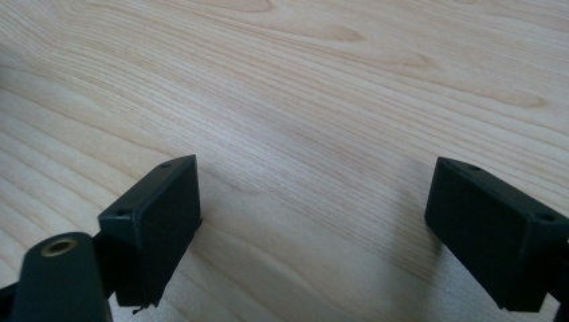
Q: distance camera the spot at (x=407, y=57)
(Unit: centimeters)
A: 13.6
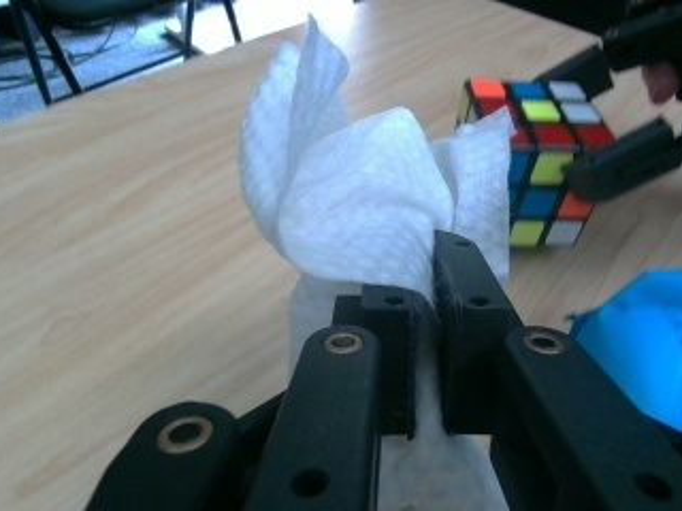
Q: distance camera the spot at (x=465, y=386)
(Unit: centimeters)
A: 7.5
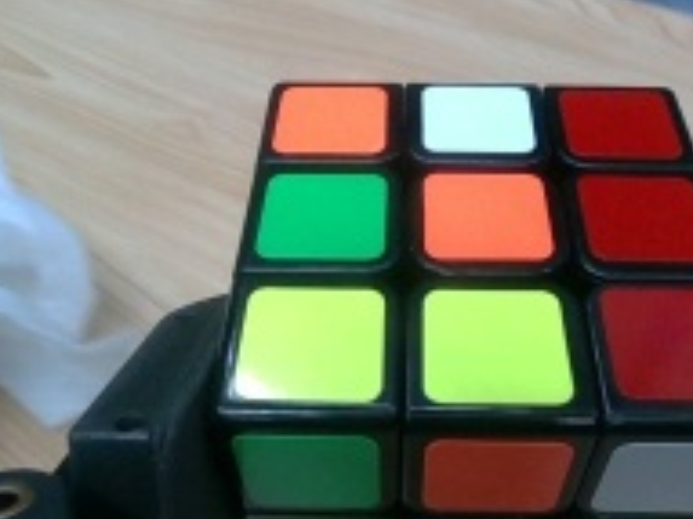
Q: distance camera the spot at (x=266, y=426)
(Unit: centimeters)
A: 6.9
